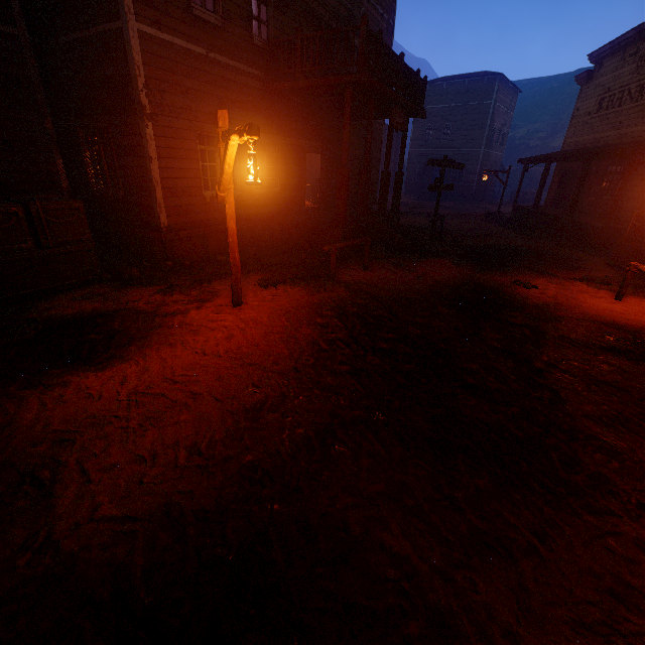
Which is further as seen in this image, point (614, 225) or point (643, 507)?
point (614, 225)

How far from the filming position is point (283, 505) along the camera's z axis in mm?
2754

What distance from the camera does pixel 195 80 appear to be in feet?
25.2

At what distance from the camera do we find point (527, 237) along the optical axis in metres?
15.9

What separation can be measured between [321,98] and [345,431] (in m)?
11.4

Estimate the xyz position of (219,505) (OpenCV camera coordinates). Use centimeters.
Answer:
(-87, 154, 272)

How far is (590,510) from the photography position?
111 inches

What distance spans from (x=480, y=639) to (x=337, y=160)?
15.1 m

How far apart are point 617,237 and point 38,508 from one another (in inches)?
713

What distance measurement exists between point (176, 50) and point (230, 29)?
1.92 meters

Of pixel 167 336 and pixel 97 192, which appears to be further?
pixel 97 192

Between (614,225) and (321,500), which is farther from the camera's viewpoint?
(614,225)

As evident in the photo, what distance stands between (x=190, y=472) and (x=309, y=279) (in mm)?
6016

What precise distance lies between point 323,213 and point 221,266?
5770 mm

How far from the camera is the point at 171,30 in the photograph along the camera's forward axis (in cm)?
696

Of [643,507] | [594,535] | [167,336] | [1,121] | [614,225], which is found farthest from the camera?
[614,225]

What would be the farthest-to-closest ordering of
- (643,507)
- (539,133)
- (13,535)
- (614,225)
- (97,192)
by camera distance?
(539,133), (614,225), (97,192), (643,507), (13,535)

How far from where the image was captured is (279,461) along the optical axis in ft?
10.3

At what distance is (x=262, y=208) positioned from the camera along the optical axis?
10.8 meters

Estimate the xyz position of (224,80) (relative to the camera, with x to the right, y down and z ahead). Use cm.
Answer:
(-254, -628, 835)

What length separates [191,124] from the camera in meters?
7.88

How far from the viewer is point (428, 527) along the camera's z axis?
263cm

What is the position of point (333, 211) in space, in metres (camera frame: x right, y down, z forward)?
(0.46, -4.86, 14.09)
